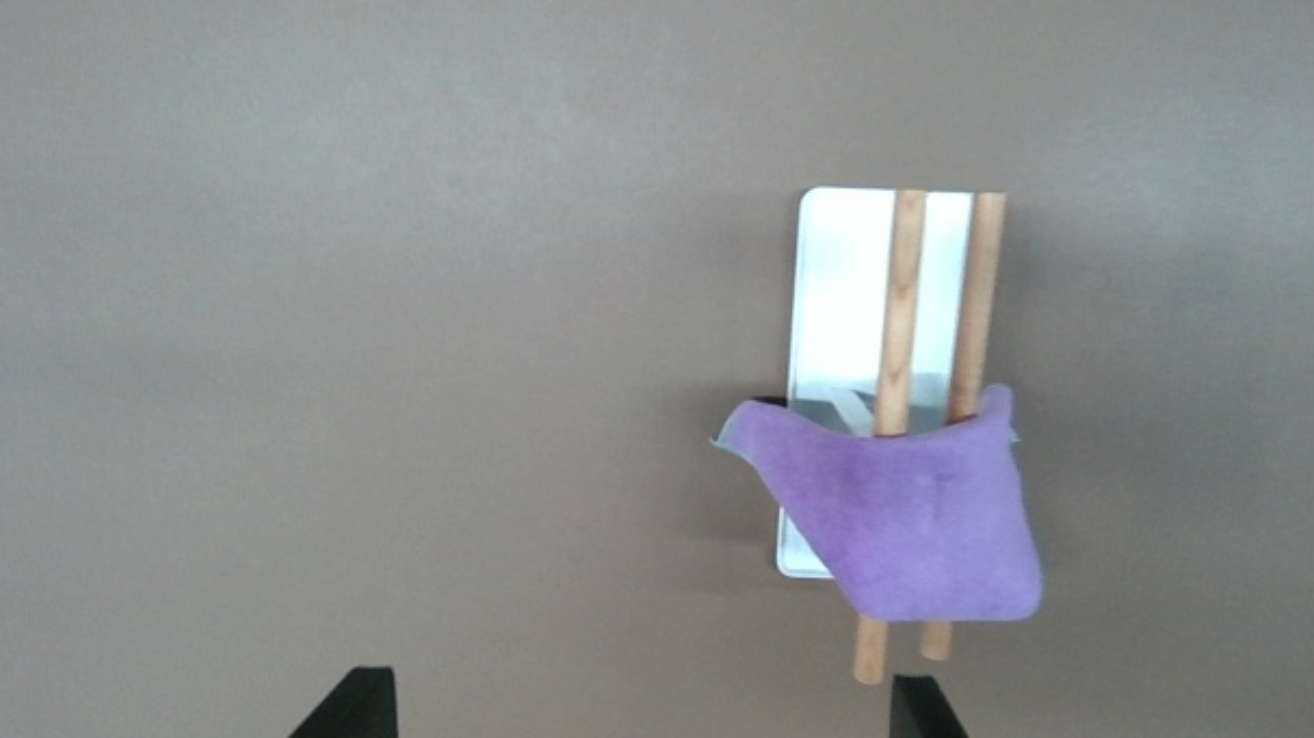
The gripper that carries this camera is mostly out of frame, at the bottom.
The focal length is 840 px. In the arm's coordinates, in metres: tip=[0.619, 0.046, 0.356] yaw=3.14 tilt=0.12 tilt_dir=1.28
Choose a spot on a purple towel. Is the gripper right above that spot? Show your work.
Purple towel: pixel (916, 524)
Going straight down, the gripper lands at: (703, 387)
Offset right in the picture: about 0.102 m
Offset up in the picture: about -0.041 m
Picture right, in the arm's axes = (cos(yaw), sin(yaw)) = (cos(3.14), sin(3.14)) = (-1.000, 0.002)
Picture up, in the arm's axes = (-sin(yaw), cos(yaw)) = (-0.002, -1.000)
Move = offset right * picture right + offset up * picture up = 0.102 * (-1.000, 0.002) + (-0.041) * (-0.002, -1.000) = (-0.102, 0.041) m
Goal = tip + move = (0.619, 0.046) + (-0.102, 0.041) = (0.517, 0.087) m
Length of the move = sqrt((-0.102)^2 + 0.041^2) = 0.110 m
Lined up (within 0.02 m)? 0.110 >= 0.02, so no
